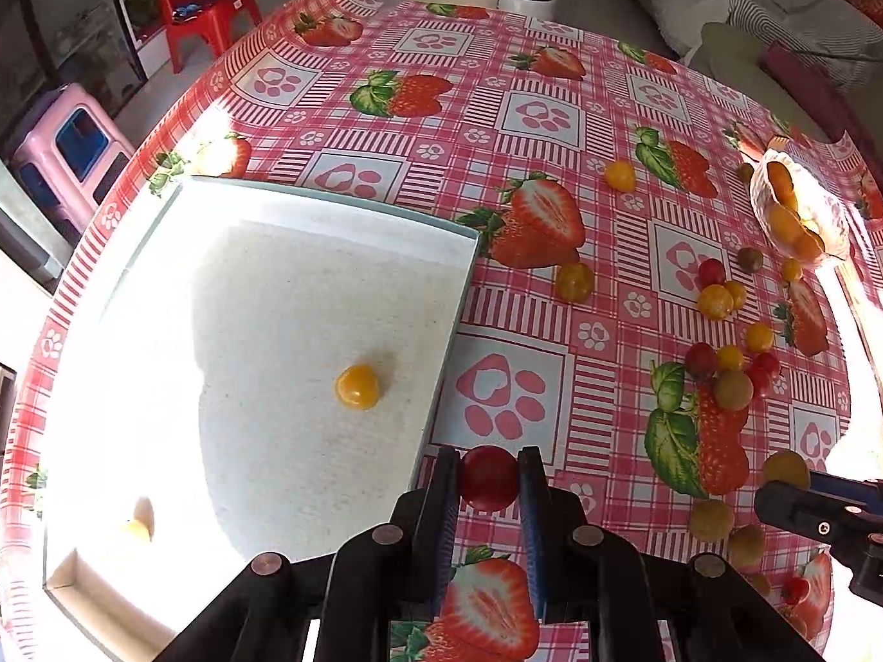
Input: what's the camera-frame offset from the yellow fruit near (358, 384) to the red cherry tomato near (487, 479) (left/right, up/down, forward/back)?
[1] 6.0cm left, 2.4cm down, 6.3cm back [2] 6.0cm right, 2.4cm up, 6.3cm back [3] 6.0cm right, 2.4cm down, 6.3cm back [4] 6.0cm left, 2.4cm up, 6.3cm back
Output: 3
Input: Direction in the image for moving the red cherry tomato near (487, 479) to the yellow tomato near (573, 282)? Choose up or down.
[1] down [2] up
Output: 2
Input: Which way along the image's horizontal axis does the yellow tomato near (573, 282) need to go to meet the yellow fruit near (358, 384)? Choose left or right.
[1] left [2] right
Output: 1
